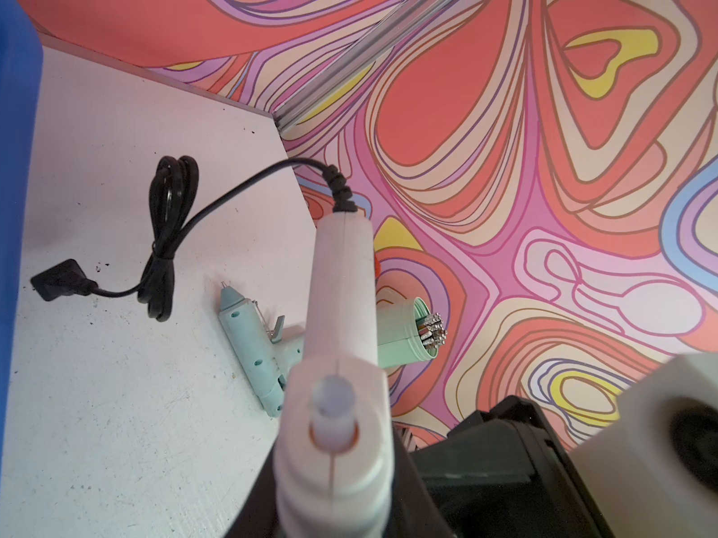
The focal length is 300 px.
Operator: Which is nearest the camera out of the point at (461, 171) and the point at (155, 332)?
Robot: The point at (155, 332).
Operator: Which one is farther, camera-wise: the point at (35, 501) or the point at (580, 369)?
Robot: The point at (580, 369).
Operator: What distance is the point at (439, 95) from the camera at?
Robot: 562 millimetres.
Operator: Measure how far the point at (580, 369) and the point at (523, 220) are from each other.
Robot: 262 millimetres.
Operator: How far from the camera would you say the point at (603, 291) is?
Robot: 525 millimetres.
